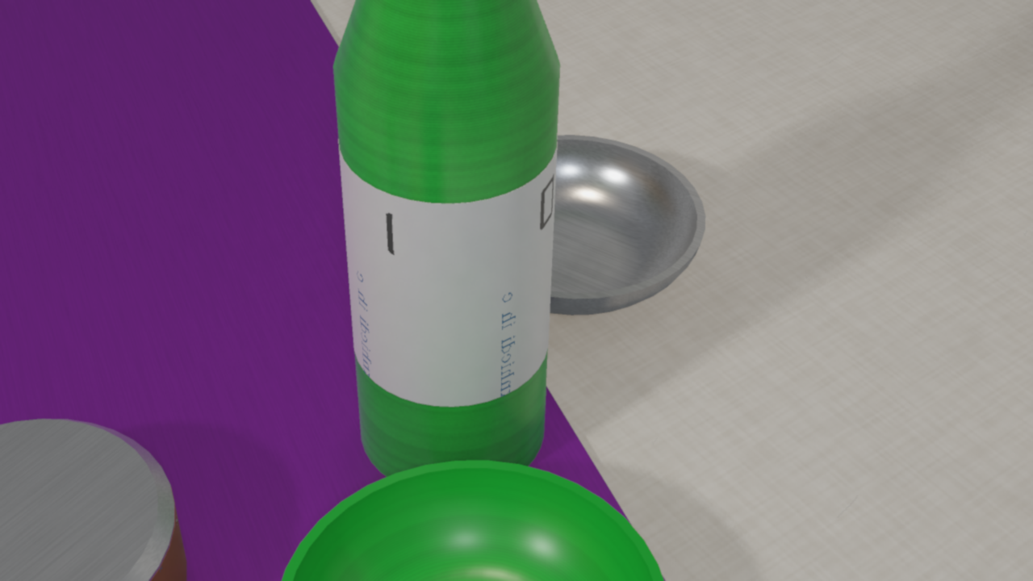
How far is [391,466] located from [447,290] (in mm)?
81

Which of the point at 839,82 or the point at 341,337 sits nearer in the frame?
the point at 341,337

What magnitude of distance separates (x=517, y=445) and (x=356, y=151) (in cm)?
11.7

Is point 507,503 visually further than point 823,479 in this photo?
No

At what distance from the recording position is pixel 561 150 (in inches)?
22.09

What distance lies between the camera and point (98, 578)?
387 millimetres

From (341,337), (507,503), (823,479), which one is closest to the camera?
(507,503)

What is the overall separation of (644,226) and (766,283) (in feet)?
0.164

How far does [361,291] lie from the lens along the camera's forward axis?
1.370 ft

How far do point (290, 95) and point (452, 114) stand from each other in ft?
0.895

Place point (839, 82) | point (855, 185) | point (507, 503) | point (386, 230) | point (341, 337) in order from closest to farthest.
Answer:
point (386, 230), point (507, 503), point (341, 337), point (855, 185), point (839, 82)

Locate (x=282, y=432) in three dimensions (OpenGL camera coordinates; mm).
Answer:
(-76, -46, -475)

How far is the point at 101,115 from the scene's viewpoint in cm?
60.8

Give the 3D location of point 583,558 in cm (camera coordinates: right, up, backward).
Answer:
(1.9, -7.7, -42.1)

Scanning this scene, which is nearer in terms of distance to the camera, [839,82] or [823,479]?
[823,479]

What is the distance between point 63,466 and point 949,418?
0.283 metres

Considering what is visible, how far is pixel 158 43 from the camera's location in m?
0.651

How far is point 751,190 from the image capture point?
583mm

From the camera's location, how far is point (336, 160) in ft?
1.928

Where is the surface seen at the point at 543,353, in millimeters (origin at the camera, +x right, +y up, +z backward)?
(8, -19, -443)

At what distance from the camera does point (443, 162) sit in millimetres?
372

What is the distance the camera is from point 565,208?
559 millimetres

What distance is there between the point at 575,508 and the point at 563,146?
182 mm
